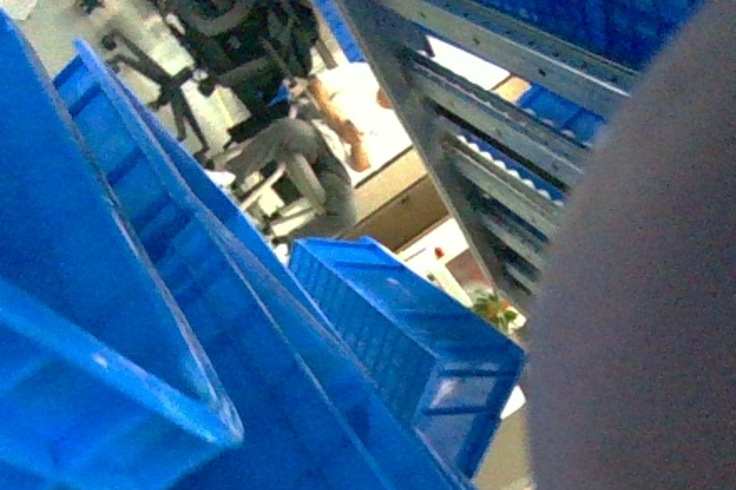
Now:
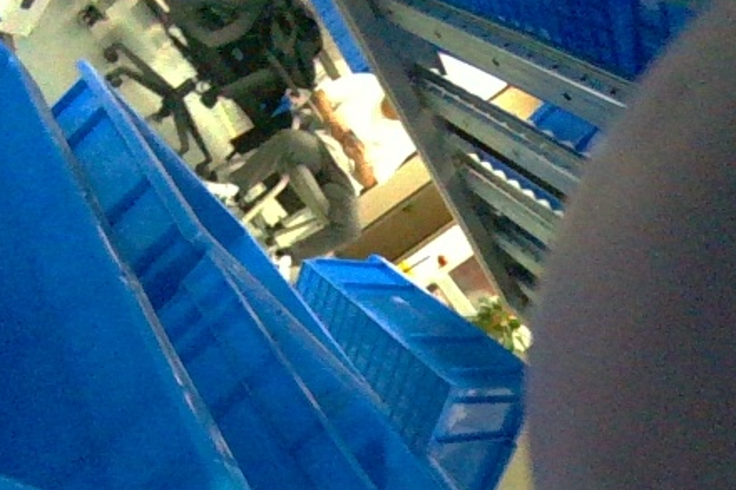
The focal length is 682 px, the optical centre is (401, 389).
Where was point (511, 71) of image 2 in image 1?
[491, 49]
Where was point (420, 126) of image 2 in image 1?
[408, 108]
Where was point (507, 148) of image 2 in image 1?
[491, 127]
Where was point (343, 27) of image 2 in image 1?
[338, 15]
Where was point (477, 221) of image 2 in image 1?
[464, 201]
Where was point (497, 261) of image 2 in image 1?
[484, 240]
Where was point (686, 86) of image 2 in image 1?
on the gripper
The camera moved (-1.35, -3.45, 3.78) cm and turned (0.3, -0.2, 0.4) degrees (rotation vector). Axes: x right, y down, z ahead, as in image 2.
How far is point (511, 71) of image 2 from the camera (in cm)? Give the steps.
Match in image 1: (491, 49)
Lens distortion: small
Corrected for the turn = (491, 49) rotated by (-0.3, 0.2, -0.4) degrees = (491, 53)
Disparity in x = 491 - 511 = -20 px
Pixels from centre = 491 - 401 = 90 px
Depth = (focal length * move right - pixels from centre * move ahead) / disparity = (682 * (-1.35) - 90 * 3.78) / (-20) = (-920.7 - 340.2) / (-20) = -1260.9 / (-20) = 63.0 cm
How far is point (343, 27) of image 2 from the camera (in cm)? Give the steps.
Match in image 1: (338, 15)
Lens distortion: small
Corrected for the turn = (338, 15) rotated by (-0.3, 0.2, -0.4) degrees = (338, 20)
Disparity in y = 20 - 27 = -7 px, too small to triangulate
Estimated depth ~ 85.6 cm
